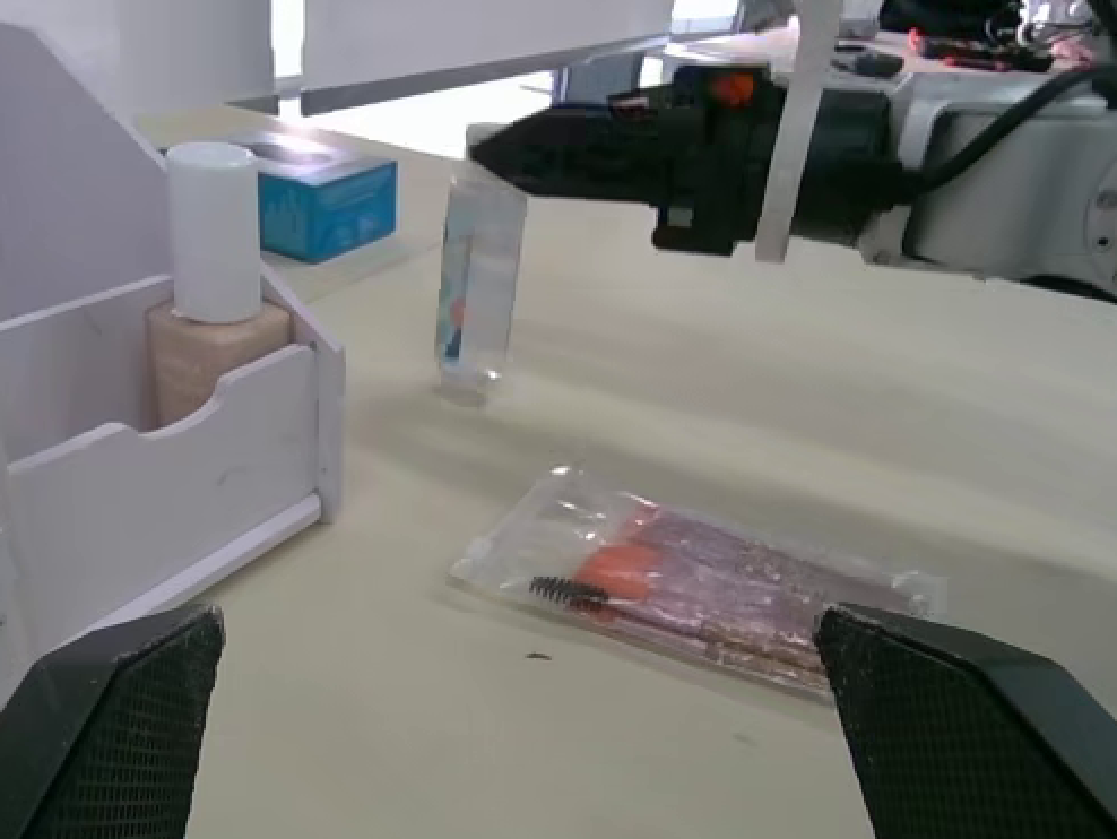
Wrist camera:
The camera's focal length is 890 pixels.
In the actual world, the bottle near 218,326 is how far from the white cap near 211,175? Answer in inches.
1.7 in
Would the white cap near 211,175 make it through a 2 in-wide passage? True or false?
true
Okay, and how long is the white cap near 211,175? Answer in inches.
Around 1.9 in, longest side.
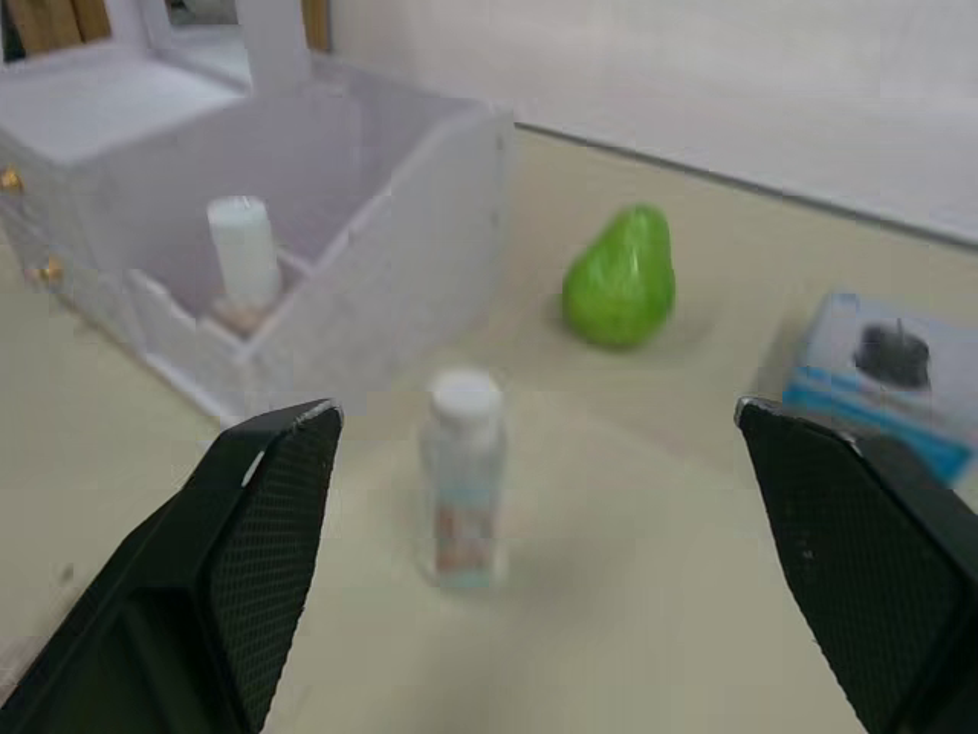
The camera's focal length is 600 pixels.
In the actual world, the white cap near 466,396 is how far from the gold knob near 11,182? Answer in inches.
11.7 in
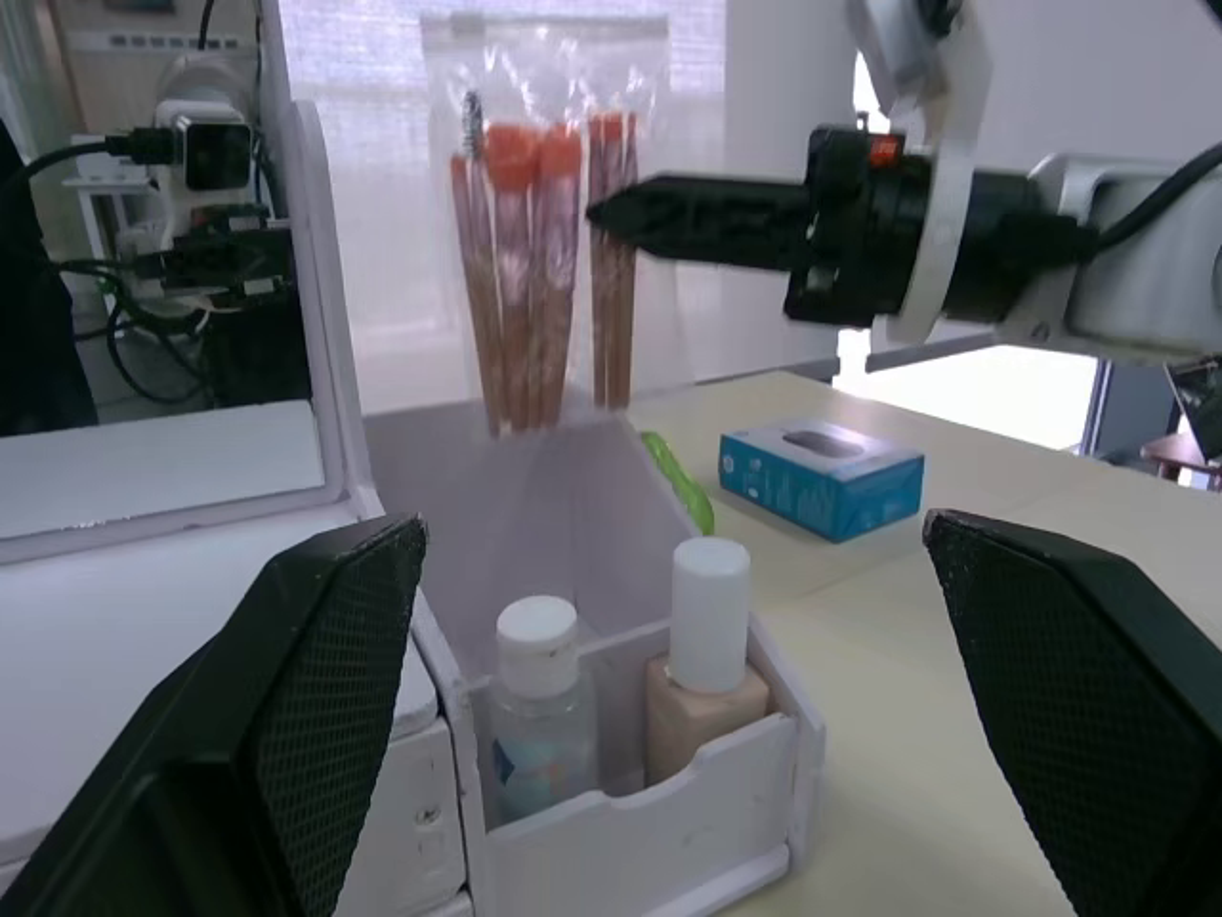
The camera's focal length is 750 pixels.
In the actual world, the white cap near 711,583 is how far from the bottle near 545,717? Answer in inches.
2.5 in
